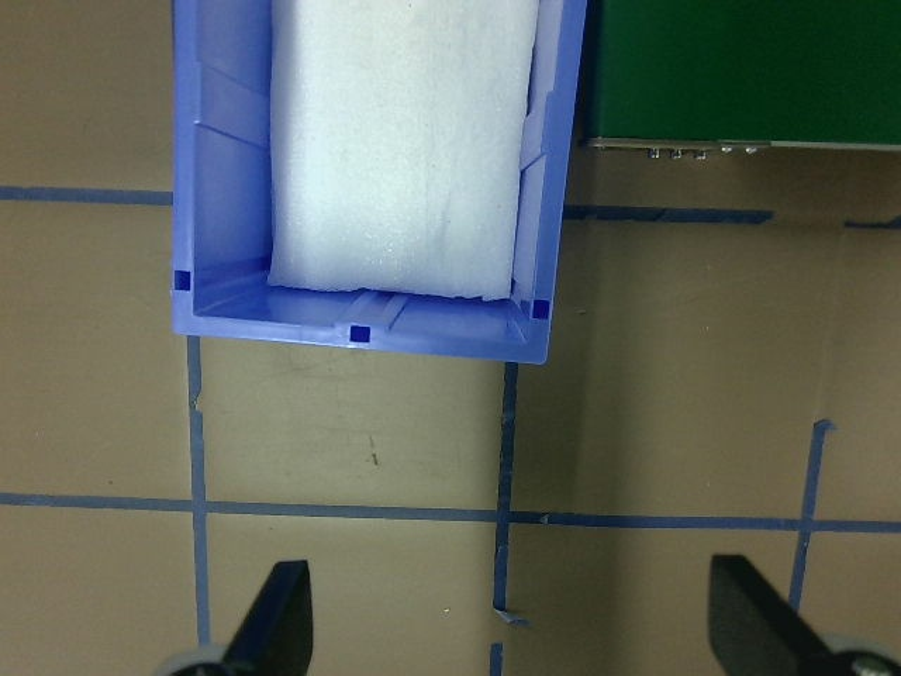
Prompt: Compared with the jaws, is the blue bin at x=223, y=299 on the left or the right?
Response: Looks like left.

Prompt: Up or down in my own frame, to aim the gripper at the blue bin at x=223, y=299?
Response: It's up.

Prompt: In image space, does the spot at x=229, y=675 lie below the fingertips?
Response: Yes.

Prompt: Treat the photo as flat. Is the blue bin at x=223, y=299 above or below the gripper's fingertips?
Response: The blue bin at x=223, y=299 appears above the gripper's fingertips in the photo.

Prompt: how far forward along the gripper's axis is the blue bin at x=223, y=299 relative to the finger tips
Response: 229 mm along the approach axis.

